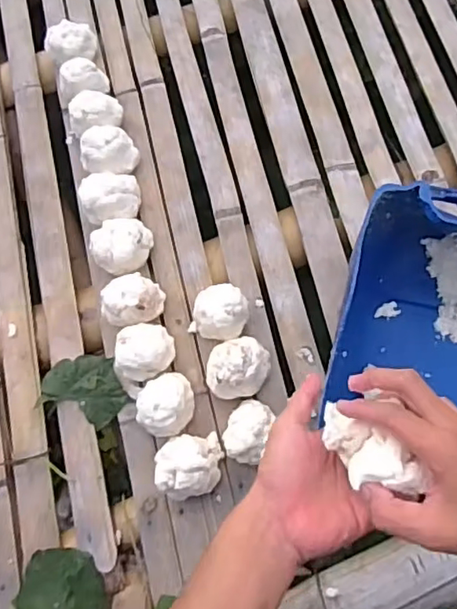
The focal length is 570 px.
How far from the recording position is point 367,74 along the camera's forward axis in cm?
81.0

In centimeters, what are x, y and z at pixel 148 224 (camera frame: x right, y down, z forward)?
(-10.8, -11.3, 79.8)

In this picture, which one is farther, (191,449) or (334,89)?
(334,89)

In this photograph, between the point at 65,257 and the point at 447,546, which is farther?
the point at 65,257

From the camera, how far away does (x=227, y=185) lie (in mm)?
799

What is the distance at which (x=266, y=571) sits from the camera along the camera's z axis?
1.400ft

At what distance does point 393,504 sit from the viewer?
41.6 centimetres

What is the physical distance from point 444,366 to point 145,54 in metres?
0.636

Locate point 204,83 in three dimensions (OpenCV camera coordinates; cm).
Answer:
(-3.7, -33.9, 84.3)

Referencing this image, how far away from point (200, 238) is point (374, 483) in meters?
0.447

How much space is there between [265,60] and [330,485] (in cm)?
63.6

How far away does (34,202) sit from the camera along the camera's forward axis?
836mm

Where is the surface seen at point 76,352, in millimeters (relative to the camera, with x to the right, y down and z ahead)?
(-189, 56, 765)

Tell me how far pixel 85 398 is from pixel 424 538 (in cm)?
46.4

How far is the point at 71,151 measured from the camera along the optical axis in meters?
0.835

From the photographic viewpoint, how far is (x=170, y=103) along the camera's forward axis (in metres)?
0.843

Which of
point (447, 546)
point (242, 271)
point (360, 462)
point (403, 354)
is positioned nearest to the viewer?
point (447, 546)

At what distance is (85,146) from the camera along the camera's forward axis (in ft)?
2.562

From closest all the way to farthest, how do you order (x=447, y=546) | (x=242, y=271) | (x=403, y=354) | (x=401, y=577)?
(x=447, y=546) < (x=401, y=577) < (x=403, y=354) < (x=242, y=271)

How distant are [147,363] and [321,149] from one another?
379mm

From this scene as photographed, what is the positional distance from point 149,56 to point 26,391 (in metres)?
0.517

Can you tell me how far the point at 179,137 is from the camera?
827mm

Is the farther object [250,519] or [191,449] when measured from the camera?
[191,449]
